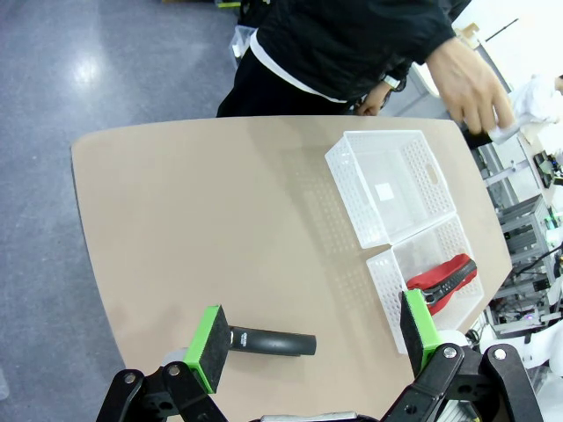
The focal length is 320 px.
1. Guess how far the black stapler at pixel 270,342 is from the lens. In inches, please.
Maybe 14.9 inches.
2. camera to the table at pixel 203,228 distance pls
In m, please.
Close to 0.432 metres.
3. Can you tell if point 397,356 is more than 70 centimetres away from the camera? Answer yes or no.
No
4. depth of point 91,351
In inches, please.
Depth: 37.6 inches.
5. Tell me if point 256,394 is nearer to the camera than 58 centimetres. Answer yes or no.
Yes
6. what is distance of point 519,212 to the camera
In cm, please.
Approximately 214.3 centimetres.
